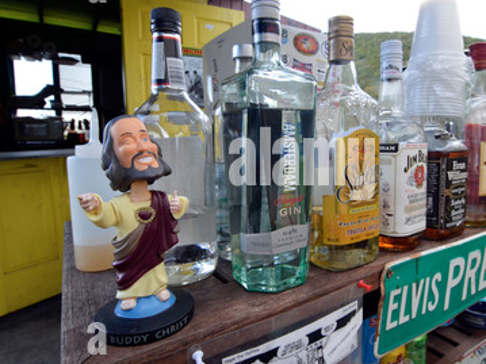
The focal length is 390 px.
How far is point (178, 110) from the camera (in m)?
0.425
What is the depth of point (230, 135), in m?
0.387
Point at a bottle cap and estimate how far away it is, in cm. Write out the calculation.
Location: (92, 141)
Edges: (88, 156), (95, 110)
Apparent size = √((95 − 88)² + (156 − 110)²) = 47 px
Real size ≈ 5.1 cm
Distance = focal length × real size ÷ apparent size = 390 × 5.1 ÷ 47 = 42.3 cm
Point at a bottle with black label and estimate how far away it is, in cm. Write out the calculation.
Location: (446, 183)
Edges: (446, 237), (447, 125)
Apparent size = √((447 − 446)² + (237 − 125)²) = 112 px
Real size ≈ 15.5 cm
Distance = focal length × real size ÷ apparent size = 390 × 15.5 ÷ 112 = 54.0 cm
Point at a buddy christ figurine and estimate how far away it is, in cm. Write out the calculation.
Location: (137, 213)
Edges: (126, 115), (145, 315)
Apparent size = √((145 − 126)² + (315 − 115)²) = 201 px
Real size ≈ 16.3 cm
Distance = focal length × real size ÷ apparent size = 390 × 16.3 ÷ 201 = 31.6 cm
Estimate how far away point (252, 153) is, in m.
0.369
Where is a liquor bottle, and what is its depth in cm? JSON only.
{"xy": [270, 157], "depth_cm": 36.9}
